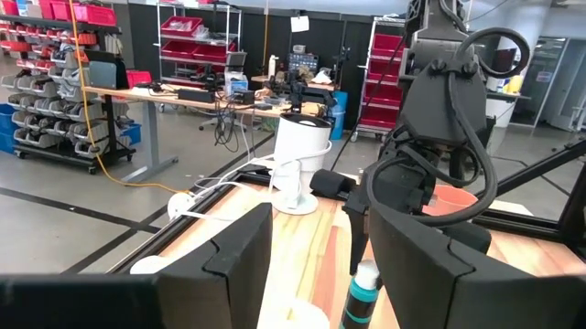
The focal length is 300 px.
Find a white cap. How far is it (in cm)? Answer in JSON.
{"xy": [367, 272], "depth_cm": 26.1}
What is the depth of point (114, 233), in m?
1.861
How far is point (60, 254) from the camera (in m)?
1.629
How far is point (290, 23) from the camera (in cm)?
445.6
